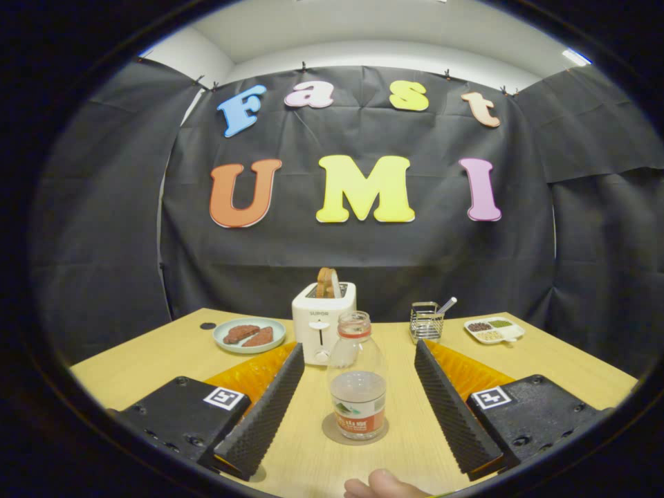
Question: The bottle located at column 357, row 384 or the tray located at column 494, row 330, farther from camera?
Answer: The tray.

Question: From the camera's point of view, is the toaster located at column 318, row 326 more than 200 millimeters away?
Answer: Yes.

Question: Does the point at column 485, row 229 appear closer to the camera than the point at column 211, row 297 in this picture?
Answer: Yes.

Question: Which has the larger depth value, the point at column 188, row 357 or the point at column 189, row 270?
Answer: The point at column 189, row 270.

